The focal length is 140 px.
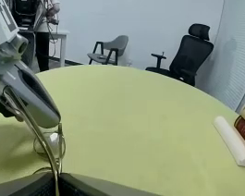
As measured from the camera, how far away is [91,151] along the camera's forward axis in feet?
0.717

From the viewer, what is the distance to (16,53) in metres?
0.131

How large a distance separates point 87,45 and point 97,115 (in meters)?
2.458

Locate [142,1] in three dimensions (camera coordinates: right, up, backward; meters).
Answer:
(0.408, 1.424, -2.016)

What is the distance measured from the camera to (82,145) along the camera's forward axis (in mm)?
224

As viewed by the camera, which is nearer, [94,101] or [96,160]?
[96,160]

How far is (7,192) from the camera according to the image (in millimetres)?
47

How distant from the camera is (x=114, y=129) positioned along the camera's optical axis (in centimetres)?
28.6

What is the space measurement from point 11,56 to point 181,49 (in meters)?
2.207

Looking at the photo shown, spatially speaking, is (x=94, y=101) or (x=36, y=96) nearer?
(x=36, y=96)

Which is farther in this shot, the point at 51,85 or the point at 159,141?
the point at 51,85

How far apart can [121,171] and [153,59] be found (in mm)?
2273

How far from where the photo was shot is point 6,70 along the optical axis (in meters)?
0.108

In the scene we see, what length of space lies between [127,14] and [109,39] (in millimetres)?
494

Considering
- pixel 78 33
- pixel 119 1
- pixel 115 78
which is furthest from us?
pixel 78 33

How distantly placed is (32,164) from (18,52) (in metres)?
0.161

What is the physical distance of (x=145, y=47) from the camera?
2274 millimetres

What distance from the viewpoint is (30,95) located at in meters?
0.133

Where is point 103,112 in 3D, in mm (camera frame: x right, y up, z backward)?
(-44, -33, -328)

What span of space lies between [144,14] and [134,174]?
2341mm

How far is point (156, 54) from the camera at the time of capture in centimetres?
201.2

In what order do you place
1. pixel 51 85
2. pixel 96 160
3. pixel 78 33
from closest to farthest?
1. pixel 96 160
2. pixel 51 85
3. pixel 78 33

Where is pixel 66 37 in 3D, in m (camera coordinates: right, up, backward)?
(-0.661, 0.792, -1.607)
